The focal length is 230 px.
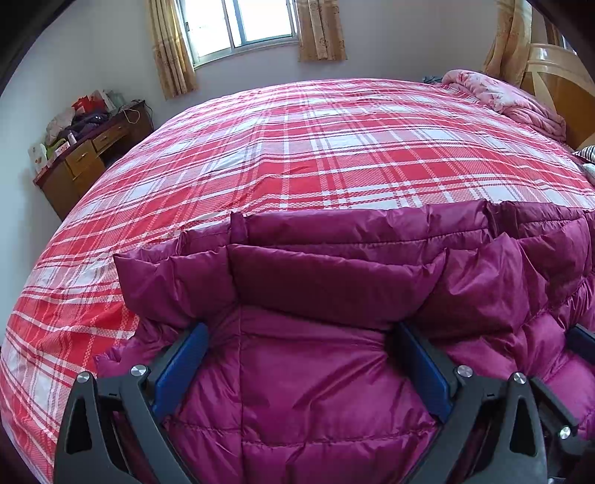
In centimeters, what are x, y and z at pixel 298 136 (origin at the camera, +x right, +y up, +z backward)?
(-0.1, 18.1, -31.2)

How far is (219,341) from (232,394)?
0.026 metres

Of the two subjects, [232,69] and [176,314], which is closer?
[176,314]

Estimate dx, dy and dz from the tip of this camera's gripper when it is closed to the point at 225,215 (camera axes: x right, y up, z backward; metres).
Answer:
(-0.068, 0.072, -0.070)

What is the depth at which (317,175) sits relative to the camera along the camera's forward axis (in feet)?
0.747

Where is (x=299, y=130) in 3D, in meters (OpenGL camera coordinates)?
(0.000, 0.204, -0.331)

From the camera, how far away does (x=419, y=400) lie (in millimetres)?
67

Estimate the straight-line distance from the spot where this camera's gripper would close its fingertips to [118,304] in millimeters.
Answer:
158

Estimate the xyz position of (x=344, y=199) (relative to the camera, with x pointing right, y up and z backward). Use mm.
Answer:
(40, 50, -194)

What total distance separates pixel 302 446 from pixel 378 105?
1.907 ft

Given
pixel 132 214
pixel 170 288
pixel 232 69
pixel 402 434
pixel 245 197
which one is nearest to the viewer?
pixel 402 434

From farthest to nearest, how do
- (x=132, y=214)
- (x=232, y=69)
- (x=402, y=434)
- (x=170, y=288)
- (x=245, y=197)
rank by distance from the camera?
(x=232, y=69) > (x=132, y=214) > (x=245, y=197) > (x=170, y=288) > (x=402, y=434)

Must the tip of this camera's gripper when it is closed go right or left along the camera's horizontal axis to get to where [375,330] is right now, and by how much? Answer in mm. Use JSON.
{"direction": "right", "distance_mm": 34}

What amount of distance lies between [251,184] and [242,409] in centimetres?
20.8

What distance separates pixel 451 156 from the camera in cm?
23.4

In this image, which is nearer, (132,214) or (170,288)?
(170,288)

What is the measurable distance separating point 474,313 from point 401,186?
0.156m

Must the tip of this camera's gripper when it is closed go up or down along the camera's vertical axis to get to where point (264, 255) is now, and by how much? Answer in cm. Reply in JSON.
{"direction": "up", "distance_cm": 3.5}

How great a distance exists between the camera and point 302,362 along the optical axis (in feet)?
0.284

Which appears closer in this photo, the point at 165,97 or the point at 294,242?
the point at 294,242

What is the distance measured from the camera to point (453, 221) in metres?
0.093

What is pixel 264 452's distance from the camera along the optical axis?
0.063 m

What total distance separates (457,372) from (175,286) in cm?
12.0

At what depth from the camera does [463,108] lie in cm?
44.4

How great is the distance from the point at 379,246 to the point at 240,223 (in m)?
0.063

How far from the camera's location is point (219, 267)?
0.313ft

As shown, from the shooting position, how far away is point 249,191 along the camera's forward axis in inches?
8.76
